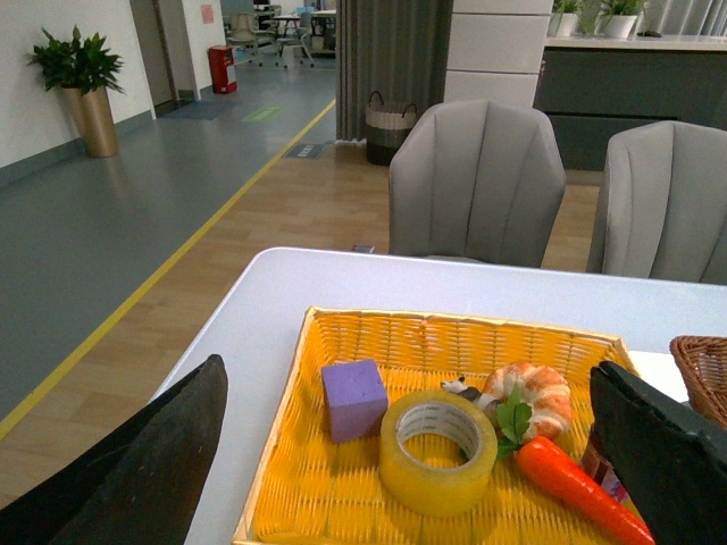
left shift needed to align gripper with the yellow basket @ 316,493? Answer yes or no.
yes
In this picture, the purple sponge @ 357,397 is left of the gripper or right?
The purple sponge @ 357,397? left.
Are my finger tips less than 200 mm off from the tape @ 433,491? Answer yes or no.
no
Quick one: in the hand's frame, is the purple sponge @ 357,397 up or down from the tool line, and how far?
Move 25.4 cm down.
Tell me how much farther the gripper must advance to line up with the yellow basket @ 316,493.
The yellow basket @ 316,493: 19.0 cm.
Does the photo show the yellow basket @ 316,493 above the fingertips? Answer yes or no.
No.
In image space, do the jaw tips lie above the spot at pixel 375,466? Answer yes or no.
Yes.
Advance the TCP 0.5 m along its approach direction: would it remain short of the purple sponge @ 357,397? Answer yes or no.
no
